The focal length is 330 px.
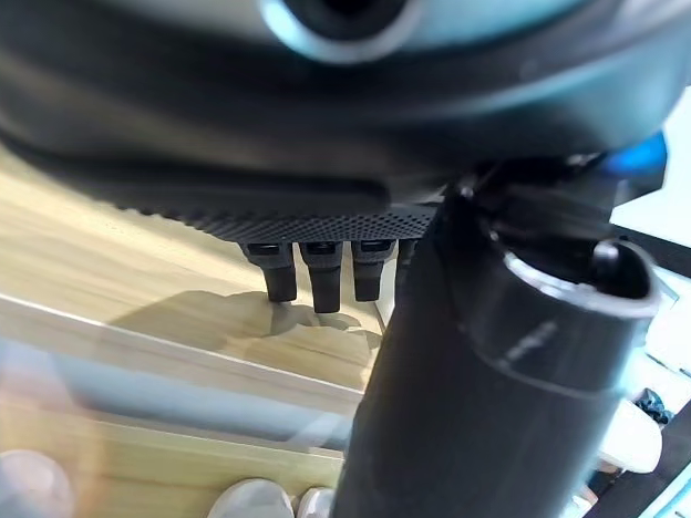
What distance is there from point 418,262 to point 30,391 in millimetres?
199

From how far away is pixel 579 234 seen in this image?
63mm

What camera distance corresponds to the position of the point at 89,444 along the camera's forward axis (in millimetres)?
128

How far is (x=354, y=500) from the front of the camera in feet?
0.283

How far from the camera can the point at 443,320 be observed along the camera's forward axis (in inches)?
2.67

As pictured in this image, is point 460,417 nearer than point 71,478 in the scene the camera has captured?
Yes

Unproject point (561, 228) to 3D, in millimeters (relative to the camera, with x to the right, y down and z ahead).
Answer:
(42, -6, 63)

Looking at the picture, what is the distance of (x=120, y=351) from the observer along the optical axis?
0.123 m

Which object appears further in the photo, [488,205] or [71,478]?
[71,478]

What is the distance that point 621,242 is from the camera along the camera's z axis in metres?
0.064

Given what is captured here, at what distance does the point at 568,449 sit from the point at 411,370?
0.116ft

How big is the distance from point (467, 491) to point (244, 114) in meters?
0.087

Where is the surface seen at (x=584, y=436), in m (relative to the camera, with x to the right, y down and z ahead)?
(0.048, 0.036, 0.064)

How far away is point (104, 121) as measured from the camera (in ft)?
0.181

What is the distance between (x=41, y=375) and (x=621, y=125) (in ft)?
0.750

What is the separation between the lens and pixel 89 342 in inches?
5.14

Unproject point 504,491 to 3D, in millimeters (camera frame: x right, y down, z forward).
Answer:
(35, 51, 70)

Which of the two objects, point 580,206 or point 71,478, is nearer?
point 580,206

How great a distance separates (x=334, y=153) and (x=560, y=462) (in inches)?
3.03

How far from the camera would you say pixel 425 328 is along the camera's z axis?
71 mm

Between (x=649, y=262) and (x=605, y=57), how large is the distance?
0.131 feet
